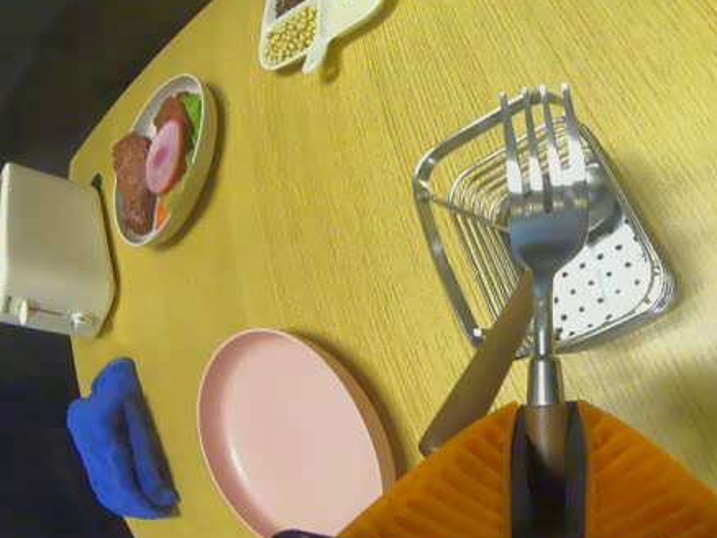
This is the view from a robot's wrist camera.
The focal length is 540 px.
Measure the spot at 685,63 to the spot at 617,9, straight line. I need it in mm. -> 64 mm
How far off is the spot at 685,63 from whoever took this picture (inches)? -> 8.7 in
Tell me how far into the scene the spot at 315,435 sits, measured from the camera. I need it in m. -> 0.345 m
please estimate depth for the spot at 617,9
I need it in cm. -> 25.0 cm
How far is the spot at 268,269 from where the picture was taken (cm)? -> 40.6 cm
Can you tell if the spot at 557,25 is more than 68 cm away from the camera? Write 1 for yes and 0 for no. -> 0
